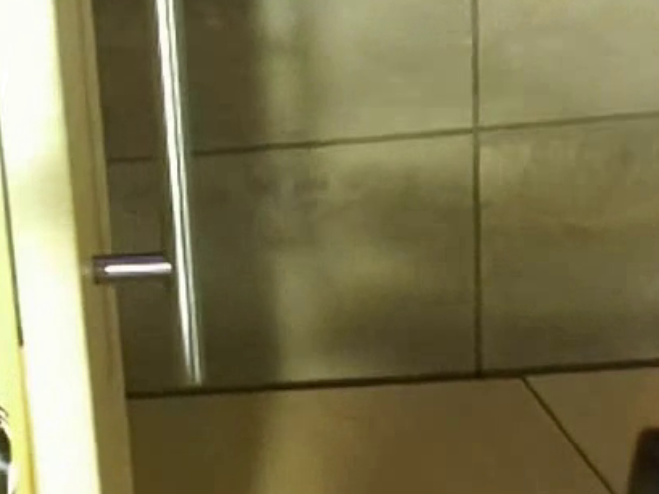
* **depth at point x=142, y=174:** 44.0 in.
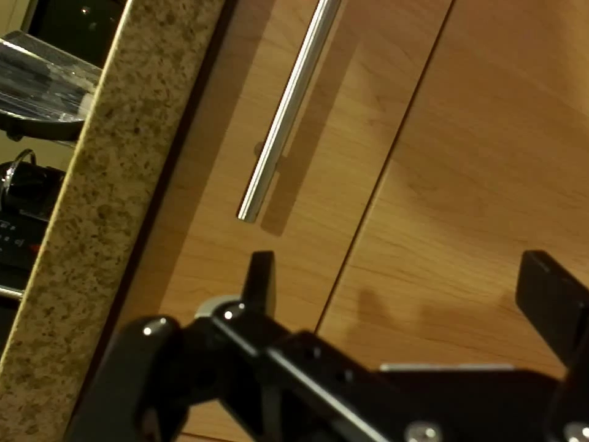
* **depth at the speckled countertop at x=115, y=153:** 8.8 in.
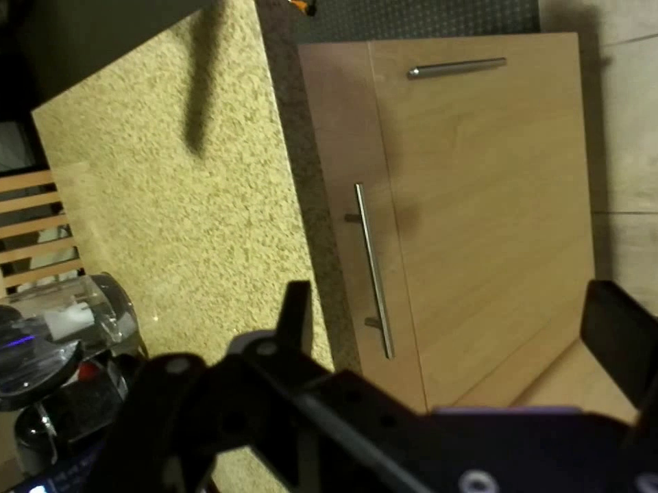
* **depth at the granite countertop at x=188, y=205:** 25.9 in.
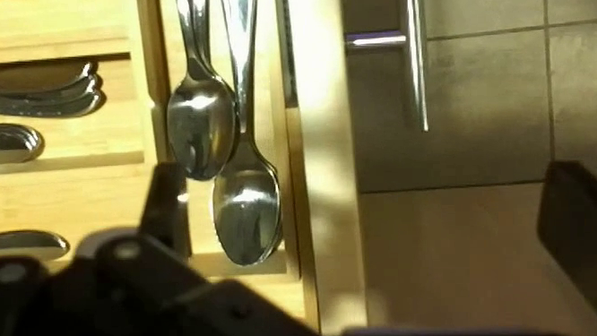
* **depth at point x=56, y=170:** 12.9 in.
